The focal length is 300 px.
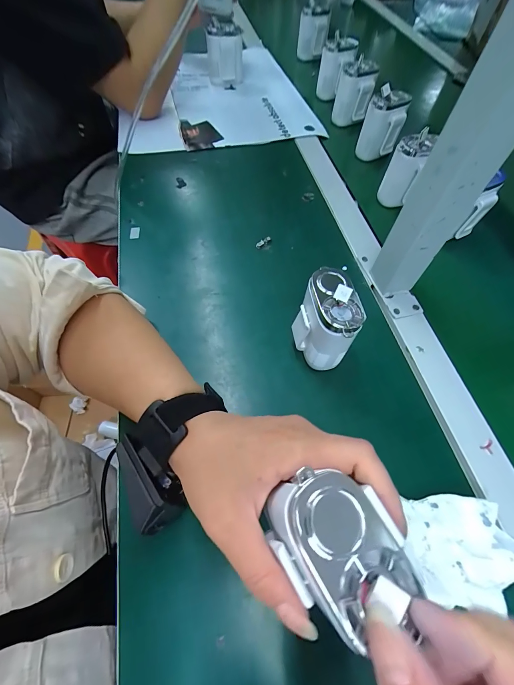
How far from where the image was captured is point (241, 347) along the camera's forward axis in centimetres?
32.1

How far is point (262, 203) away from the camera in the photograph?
1.424 ft

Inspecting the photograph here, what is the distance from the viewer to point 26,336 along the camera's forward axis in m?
0.247

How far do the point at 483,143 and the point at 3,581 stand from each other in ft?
1.321

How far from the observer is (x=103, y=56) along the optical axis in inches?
15.83

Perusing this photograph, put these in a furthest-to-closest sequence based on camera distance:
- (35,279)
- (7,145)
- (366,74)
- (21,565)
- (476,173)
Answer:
1. (7,145)
2. (366,74)
3. (35,279)
4. (476,173)
5. (21,565)

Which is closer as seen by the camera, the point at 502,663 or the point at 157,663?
the point at 502,663

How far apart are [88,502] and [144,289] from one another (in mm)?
221

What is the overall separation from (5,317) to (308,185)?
1.348ft

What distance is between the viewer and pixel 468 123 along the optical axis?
213 mm

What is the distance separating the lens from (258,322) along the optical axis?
13.46 inches

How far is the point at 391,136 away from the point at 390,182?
0.109 m

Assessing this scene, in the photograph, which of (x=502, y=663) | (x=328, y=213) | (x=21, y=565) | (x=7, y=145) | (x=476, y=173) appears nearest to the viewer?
(x=502, y=663)

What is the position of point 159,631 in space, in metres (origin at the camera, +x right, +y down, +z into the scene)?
(-0.084, 0.249, 0.261)

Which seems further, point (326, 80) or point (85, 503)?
point (326, 80)

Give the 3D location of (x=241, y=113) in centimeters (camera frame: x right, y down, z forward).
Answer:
(-3.3, -48.6, 64.2)

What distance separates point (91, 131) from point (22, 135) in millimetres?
118

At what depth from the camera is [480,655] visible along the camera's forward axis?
0.317 feet

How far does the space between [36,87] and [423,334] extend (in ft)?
2.281

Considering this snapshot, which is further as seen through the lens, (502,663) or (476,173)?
(476,173)

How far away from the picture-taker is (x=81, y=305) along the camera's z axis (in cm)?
24.9

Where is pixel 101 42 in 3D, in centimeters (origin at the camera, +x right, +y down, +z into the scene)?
(-19.0, -36.6, 37.0)

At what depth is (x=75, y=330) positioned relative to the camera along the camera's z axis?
0.804 feet
